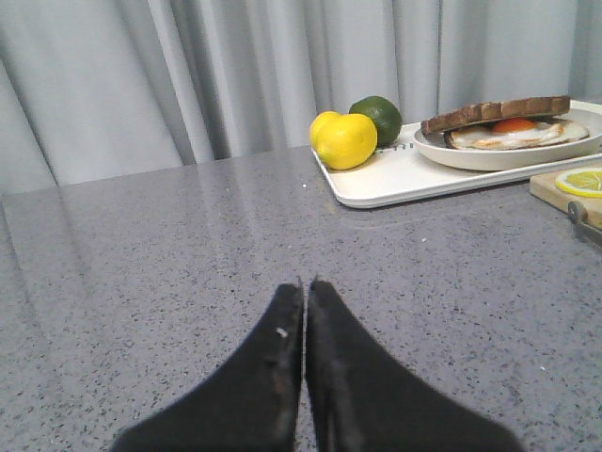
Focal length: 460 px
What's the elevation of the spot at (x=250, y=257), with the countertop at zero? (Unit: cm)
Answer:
about 0.0 centimetres
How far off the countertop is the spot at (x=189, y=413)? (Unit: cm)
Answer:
about 11.7 centimetres
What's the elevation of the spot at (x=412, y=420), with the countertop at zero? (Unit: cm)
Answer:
about 11.2 centimetres
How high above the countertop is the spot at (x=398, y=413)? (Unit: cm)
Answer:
about 11.2 centimetres
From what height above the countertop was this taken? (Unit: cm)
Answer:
about 16.3 centimetres
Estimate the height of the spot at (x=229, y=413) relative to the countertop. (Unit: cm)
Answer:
about 11.6 centimetres
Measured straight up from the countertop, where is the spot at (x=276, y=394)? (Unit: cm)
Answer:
about 11.3 centimetres
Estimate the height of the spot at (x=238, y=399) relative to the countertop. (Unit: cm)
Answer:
about 11.5 centimetres
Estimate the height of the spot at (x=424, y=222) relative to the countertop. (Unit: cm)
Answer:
about 0.0 centimetres
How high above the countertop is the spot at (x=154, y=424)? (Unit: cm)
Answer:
about 11.8 centimetres
